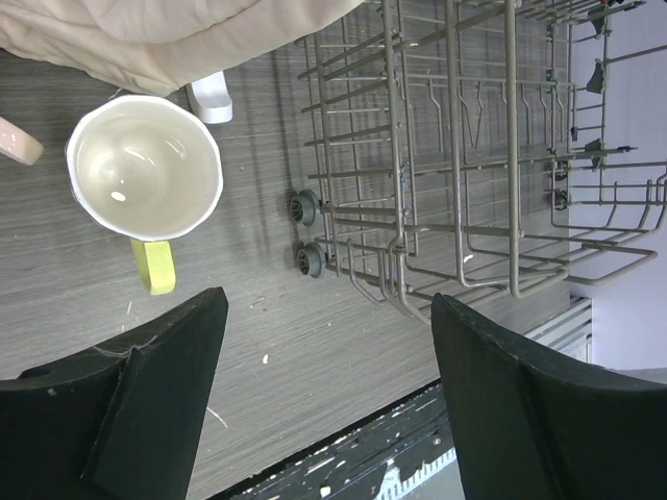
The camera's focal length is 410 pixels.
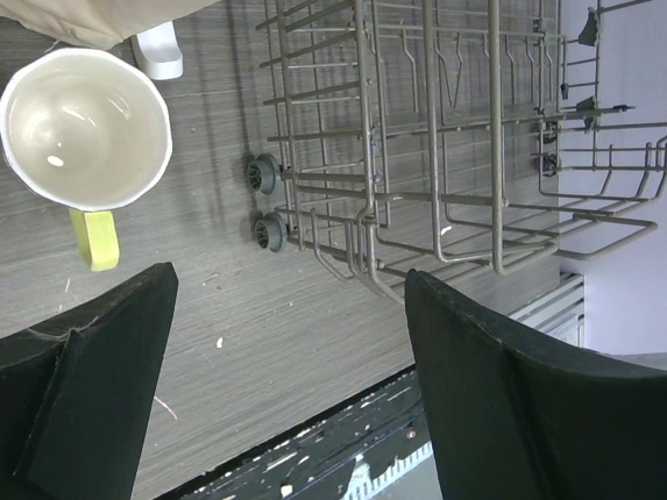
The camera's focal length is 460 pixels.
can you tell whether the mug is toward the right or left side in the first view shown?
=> left
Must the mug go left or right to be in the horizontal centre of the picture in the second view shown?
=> right
